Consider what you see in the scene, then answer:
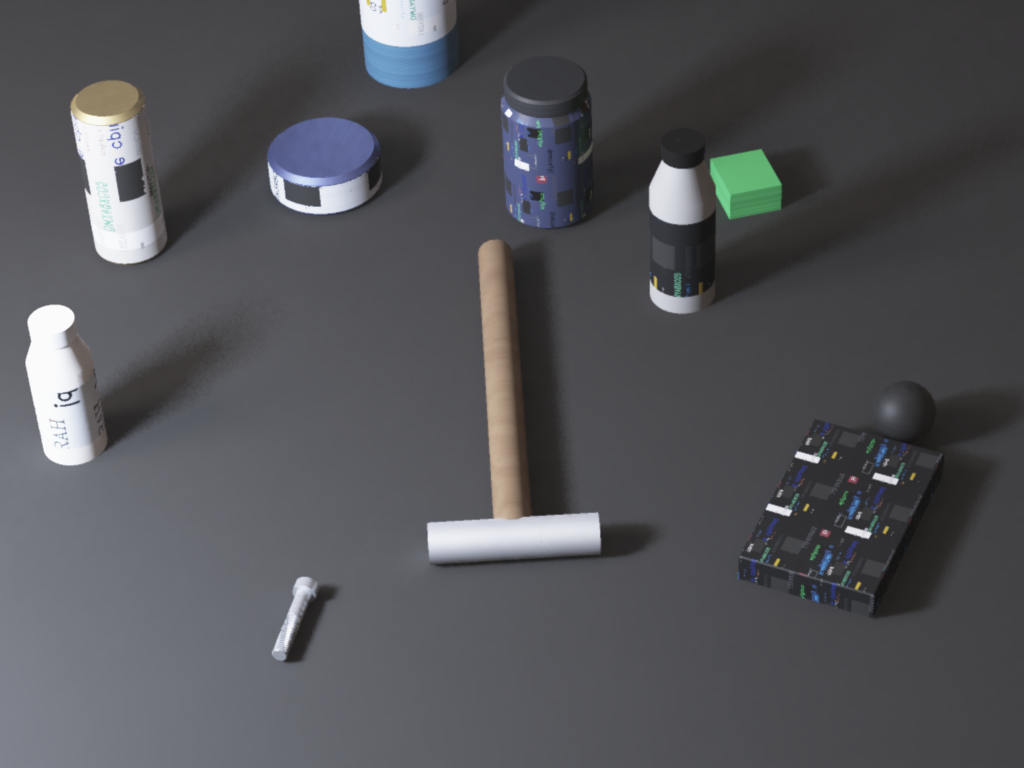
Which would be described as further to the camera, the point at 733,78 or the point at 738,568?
the point at 733,78

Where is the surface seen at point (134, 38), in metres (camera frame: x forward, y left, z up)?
(2.194, 0.311, 0.284)

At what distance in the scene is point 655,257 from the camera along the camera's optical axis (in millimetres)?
1882

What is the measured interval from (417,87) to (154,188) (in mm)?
278

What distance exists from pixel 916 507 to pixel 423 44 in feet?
2.017

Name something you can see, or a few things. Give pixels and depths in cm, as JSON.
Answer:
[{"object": "can", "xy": [119, 172], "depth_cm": 190.8}, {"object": "box", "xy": [841, 518], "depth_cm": 170.9}]

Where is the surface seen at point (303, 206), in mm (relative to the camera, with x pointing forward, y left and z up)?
(1997, 156, 133)

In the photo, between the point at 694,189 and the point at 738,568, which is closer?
the point at 738,568

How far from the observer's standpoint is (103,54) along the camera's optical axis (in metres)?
2.178

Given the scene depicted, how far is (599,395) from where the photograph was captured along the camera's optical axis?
72.41 inches

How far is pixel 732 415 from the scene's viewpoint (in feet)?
5.966

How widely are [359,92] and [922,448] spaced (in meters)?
0.604

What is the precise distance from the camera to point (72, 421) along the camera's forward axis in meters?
1.782

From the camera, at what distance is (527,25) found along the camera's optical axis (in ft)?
7.170

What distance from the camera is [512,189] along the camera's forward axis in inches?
77.42

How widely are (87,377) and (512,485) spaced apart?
293 millimetres

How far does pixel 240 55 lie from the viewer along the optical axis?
7.116 ft

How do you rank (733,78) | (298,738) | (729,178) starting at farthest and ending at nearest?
(733,78)
(729,178)
(298,738)
